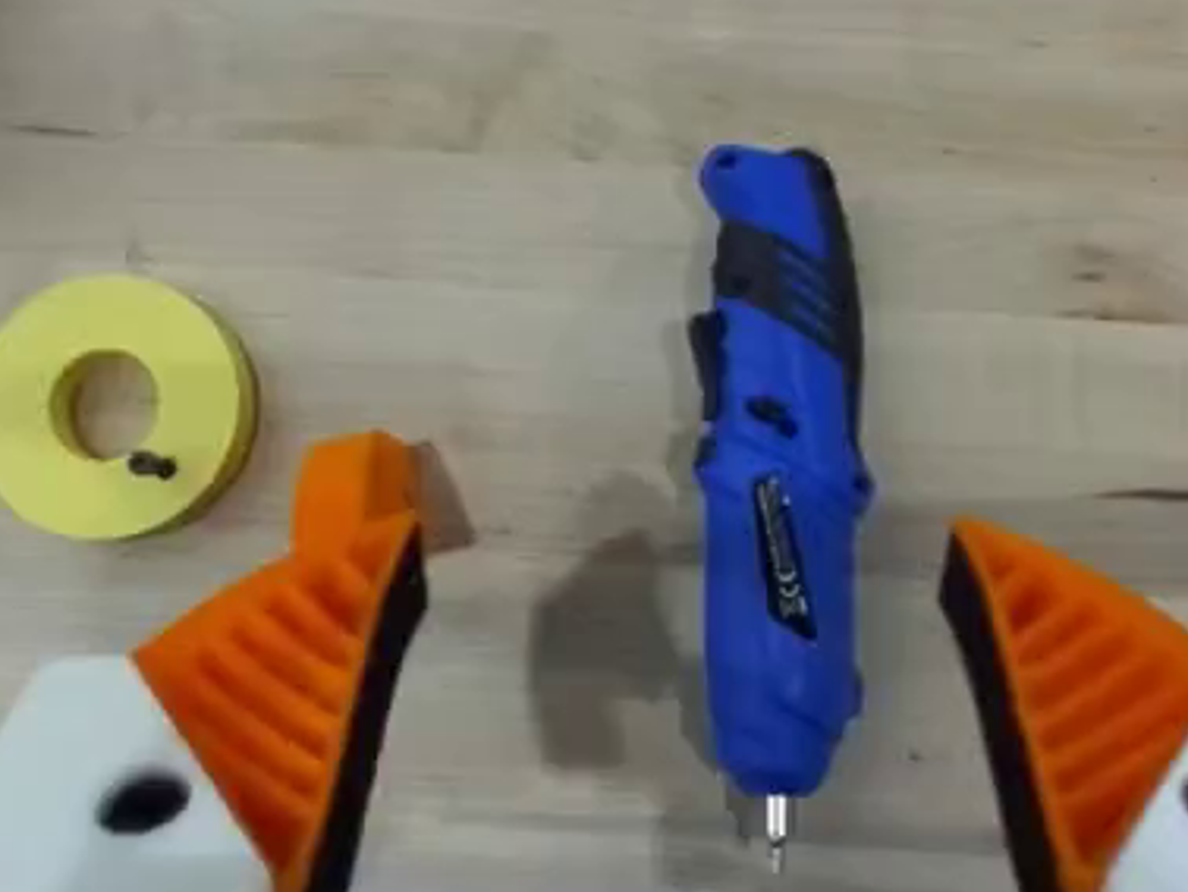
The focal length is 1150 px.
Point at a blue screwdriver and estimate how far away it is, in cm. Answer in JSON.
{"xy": [777, 337], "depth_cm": 35.8}
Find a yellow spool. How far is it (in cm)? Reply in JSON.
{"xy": [80, 494], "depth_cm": 37.7}
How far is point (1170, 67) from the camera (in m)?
0.405
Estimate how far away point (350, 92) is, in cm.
40.6
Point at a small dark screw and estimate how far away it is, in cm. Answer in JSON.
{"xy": [149, 466], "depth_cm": 36.5}
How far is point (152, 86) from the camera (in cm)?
40.6
